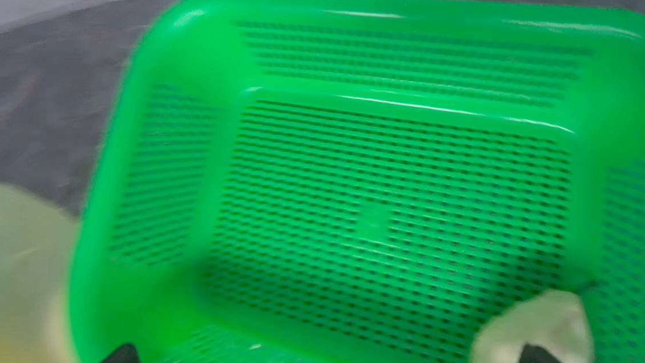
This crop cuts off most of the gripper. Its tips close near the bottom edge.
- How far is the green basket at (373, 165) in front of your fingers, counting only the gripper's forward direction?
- Something like 22.2 cm.
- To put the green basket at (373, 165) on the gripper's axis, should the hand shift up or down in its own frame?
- The gripper should go down.
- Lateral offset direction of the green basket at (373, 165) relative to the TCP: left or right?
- Should be right.
